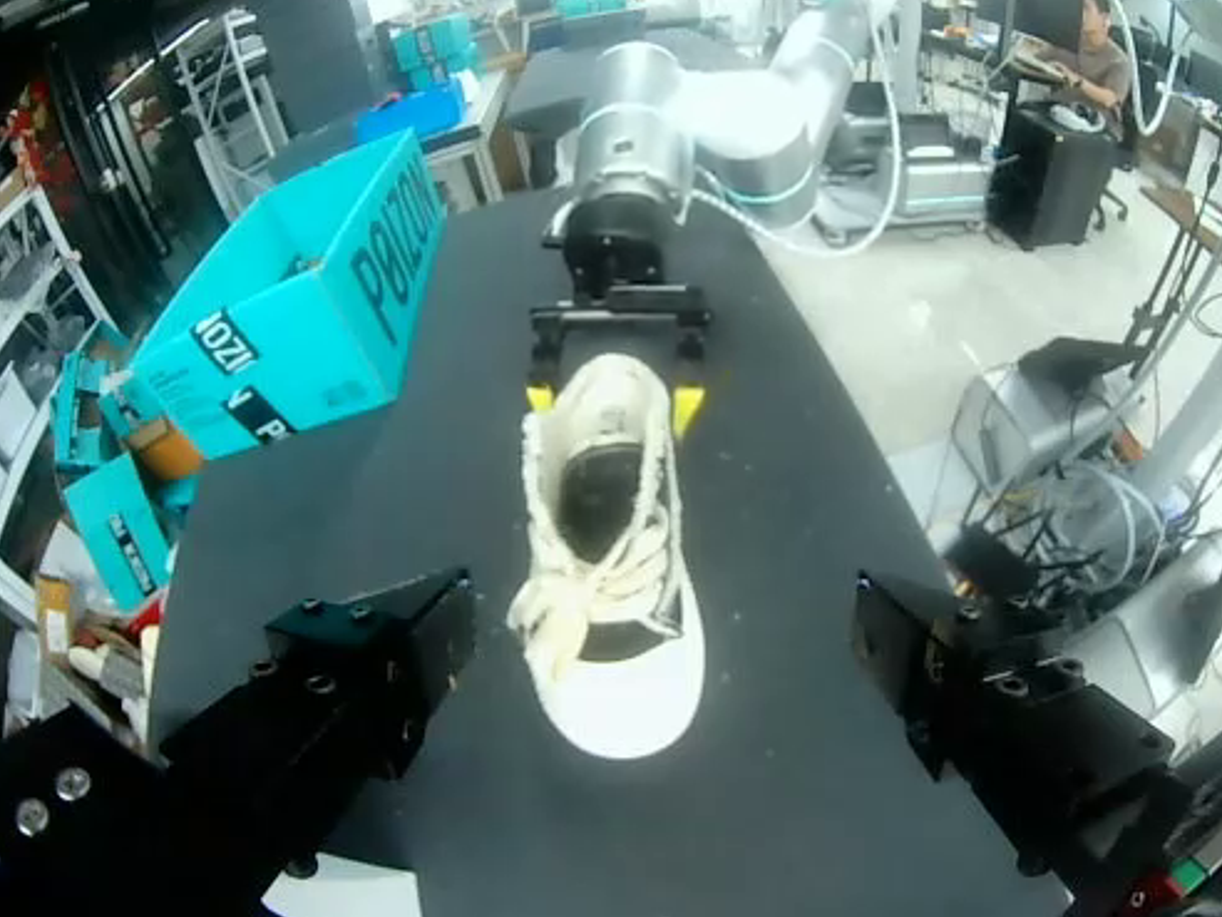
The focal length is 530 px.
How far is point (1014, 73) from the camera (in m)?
1.387
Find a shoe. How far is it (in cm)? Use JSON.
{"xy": [604, 615], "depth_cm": 23.5}
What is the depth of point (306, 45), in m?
1.148
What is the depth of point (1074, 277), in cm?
160.3
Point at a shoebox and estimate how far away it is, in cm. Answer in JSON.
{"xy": [284, 336], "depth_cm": 36.7}
